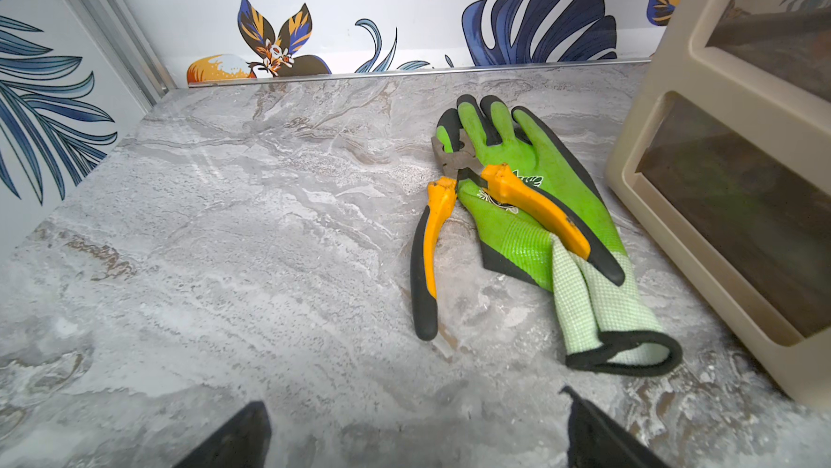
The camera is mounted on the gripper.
The green glove, left or right of the fingertips, and how much?
1: left: 8.8 centimeters
2: right: 8.8 centimeters
2
The green glove is how far from the camera?
1: 14.1 centimeters
2: 6.5 centimeters
1
